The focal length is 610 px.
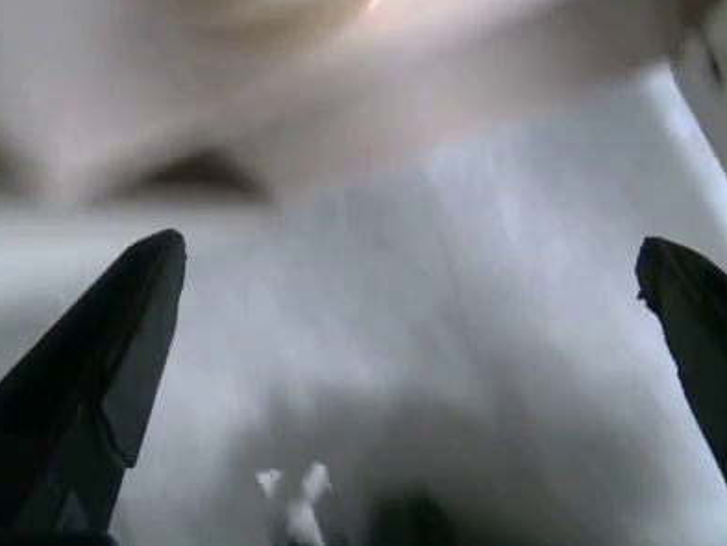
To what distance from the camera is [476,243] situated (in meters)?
0.711

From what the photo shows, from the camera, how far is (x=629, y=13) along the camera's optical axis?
531 mm

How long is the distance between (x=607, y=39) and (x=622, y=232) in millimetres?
214

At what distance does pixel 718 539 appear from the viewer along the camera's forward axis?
655 mm

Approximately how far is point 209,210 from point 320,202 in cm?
26.5

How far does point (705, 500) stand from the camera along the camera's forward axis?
2.152 feet

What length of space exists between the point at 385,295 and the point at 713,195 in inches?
14.81

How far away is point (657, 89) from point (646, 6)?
0.140 metres

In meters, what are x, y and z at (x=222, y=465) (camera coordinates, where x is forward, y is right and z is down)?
(0.832, -0.191, 0.263)

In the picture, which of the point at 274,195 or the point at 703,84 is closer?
the point at 703,84

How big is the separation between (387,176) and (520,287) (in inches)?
8.13

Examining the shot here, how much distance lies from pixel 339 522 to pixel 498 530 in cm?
20.3

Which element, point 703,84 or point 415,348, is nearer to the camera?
point 703,84

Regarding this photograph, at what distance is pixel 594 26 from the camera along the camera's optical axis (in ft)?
1.782

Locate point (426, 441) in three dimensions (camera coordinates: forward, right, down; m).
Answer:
(0.746, 0.077, 0.207)

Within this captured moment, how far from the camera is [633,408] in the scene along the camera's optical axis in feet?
2.199

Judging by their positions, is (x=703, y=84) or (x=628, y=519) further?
(x=628, y=519)

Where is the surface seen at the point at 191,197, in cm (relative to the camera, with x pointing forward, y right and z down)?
(50.2, -14.2, -6.3)

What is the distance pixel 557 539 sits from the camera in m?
0.708

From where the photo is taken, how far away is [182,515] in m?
0.857

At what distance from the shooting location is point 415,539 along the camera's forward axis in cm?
74.1
